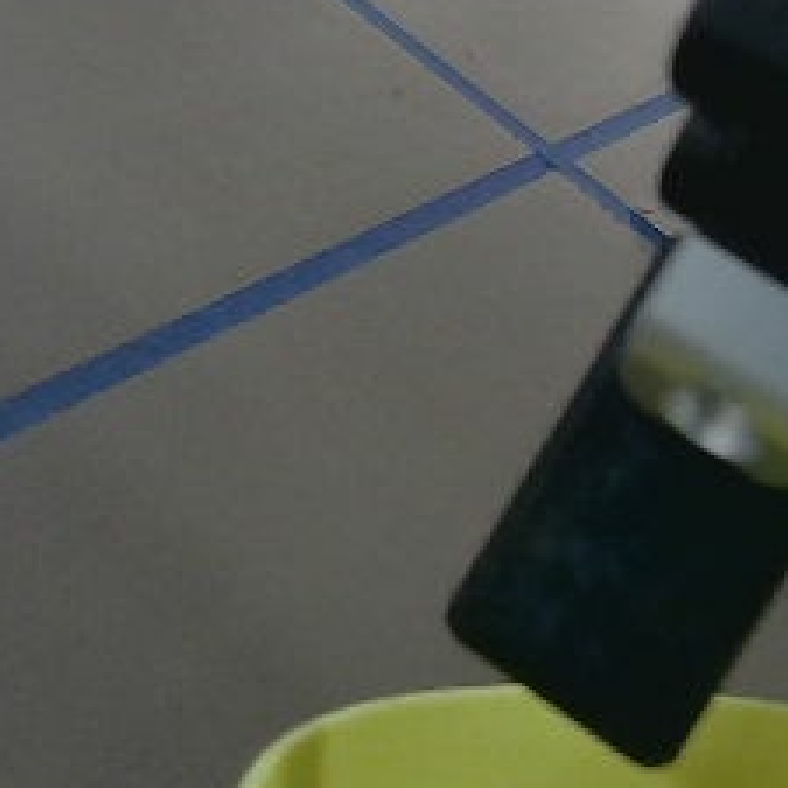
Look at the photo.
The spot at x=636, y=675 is 18.8 centimeters above the work surface.
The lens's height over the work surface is 28.7 centimeters.
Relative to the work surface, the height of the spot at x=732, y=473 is 20.7 centimeters.
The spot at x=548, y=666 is 18.4 centimeters above the work surface.
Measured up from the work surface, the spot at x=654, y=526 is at 19.9 centimeters.
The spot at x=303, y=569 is 0.0 centimeters above the work surface.
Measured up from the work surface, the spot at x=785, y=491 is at 20.8 centimeters.
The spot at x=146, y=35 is 0.0 centimeters above the work surface.
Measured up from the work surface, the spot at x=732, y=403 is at 21.3 centimeters.
